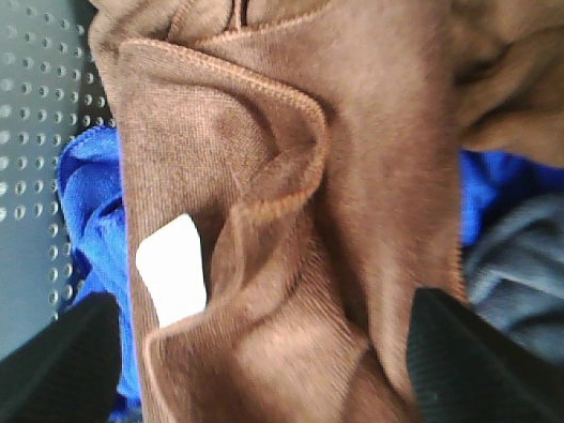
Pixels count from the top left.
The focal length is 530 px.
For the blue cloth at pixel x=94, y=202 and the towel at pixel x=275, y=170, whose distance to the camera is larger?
The blue cloth.

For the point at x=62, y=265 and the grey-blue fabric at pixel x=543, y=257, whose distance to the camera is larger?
The point at x=62, y=265.

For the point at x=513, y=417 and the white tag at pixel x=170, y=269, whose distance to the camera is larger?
The white tag at pixel x=170, y=269.

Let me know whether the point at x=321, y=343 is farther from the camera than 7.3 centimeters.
Yep.

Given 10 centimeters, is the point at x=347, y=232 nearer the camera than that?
Nope.

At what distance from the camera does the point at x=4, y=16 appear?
Approximately 20.0 centimeters.

